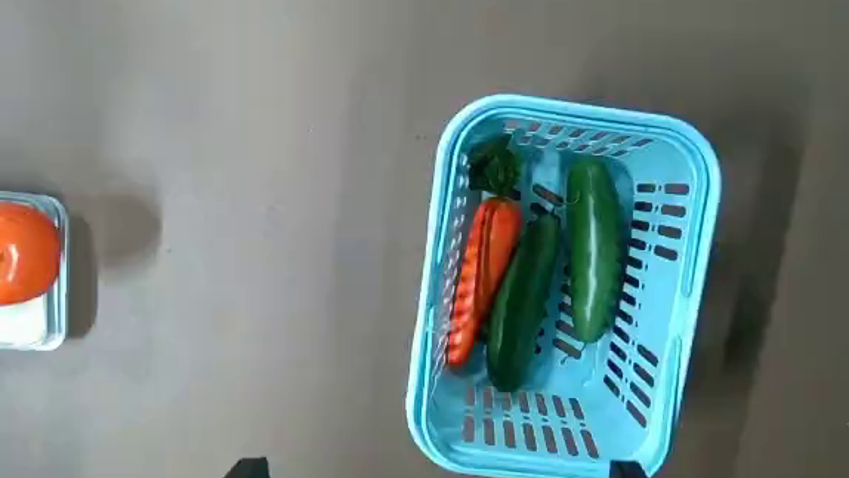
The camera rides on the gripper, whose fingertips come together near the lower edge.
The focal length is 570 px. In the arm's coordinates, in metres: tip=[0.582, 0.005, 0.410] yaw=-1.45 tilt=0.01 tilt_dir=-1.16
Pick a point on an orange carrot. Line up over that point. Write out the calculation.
Orange carrot: pixel (482, 275)
Going straight down, the gripper lands at: (464, 277)
Gap right in the image ≈ 0.016 m
Gap up in the image ≈ 0.002 m
Image right, in the arm's axes = (cos(yaw), sin(yaw)) = (cos(-1.45), sin(-1.45)) = (0.121, -0.993)
Image up, in the arm's axes = (-sin(yaw), cos(yaw)) = (0.993, 0.121)
Move = gap right × image right + gap up × image up = 0.016 × (0.121, -0.993) + 0.002 × (0.993, 0.121) = (0.004, -0.016) m
Goal = tip + move = (0.582, 0.005) + (0.004, -0.016) = (0.586, -0.011) m
Distance to move = √(0.004² + (-0.016)²) = 0.016 m
Lined up before the move (within 0.02 m)? 0.016 < 0.02, so yes
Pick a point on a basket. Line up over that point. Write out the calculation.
Basket: pixel (570, 284)
Going straight down, the gripper lands at: (464, 277)
Gap right in the image ≈ 0.100 m
Gap up in the image ≈ -0.009 m
Image right, in the arm's axes = (cos(yaw), sin(yaw)) = (cos(-1.45), sin(-1.45)) = (0.121, -0.993)
Image up, in the arm's axes = (-sin(yaw), cos(yaw)) = (0.993, 0.121)
Move = gap right × image right + gap up × image up = 0.100 × (0.121, -0.993) + (-0.009) × (0.993, 0.121) = (0.003, -0.100) m
Goal = tip + move = (0.582, 0.005) + (0.003, -0.100) = (0.585, -0.095) m
Distance to move = √(0.003² + (-0.100)²) = 0.100 m
Lined up before the move (within 0.02 m)? 0.100 ≥ 0.02, so no
